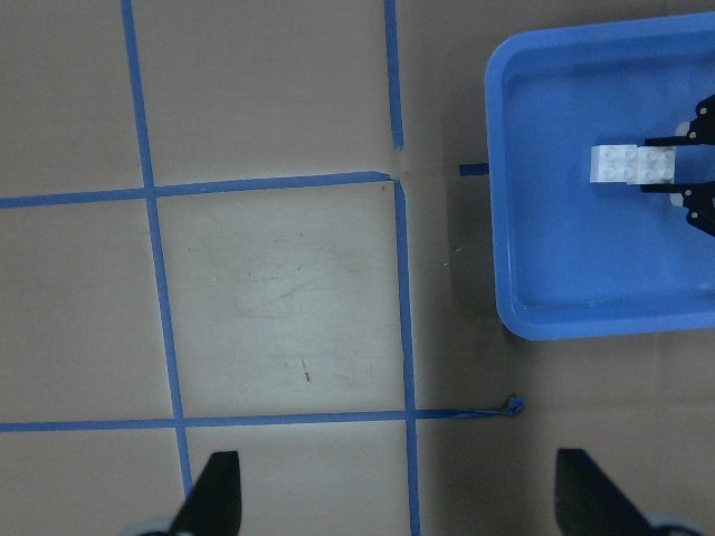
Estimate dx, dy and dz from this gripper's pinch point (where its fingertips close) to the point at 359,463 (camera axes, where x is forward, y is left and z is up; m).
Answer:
(0.377, 0.014, -0.143)

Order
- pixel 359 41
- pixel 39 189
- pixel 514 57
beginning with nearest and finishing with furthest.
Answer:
1. pixel 514 57
2. pixel 359 41
3. pixel 39 189

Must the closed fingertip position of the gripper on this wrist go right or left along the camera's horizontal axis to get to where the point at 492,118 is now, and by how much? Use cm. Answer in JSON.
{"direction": "right", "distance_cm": 10.0}

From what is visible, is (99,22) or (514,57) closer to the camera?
(514,57)

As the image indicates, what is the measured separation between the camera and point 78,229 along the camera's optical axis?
0.51 m

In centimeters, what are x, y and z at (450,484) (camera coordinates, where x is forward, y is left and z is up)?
(53.4, -9.3, -22.1)

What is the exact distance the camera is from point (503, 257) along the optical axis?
1.513ft

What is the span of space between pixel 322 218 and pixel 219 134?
12.4cm

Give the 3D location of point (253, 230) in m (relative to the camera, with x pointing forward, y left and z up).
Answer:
(0.503, 0.104, 0.038)

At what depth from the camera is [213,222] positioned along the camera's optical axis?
50.4 centimetres

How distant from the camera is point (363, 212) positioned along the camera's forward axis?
1.618ft

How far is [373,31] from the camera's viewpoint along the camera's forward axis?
1.525ft

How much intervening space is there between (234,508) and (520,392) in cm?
42.5

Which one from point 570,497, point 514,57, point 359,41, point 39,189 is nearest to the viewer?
point 570,497

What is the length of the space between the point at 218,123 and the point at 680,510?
60.0 cm

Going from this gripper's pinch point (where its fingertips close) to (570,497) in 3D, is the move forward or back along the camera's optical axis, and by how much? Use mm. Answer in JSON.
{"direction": "back", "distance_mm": 26}

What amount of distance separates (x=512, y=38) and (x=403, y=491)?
445 millimetres

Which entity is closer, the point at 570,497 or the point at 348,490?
the point at 570,497

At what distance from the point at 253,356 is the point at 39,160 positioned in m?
0.28

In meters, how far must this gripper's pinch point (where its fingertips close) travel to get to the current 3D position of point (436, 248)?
0.35

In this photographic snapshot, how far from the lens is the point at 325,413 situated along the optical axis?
1.739 feet

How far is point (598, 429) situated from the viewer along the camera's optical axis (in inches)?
20.27

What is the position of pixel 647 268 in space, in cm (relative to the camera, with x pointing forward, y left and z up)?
(48.4, -26.8, 0.2)

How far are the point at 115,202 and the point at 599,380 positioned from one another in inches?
19.83

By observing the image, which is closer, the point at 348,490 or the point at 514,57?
the point at 514,57

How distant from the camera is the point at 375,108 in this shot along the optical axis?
476 mm

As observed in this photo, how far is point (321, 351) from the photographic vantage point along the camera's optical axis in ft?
1.70
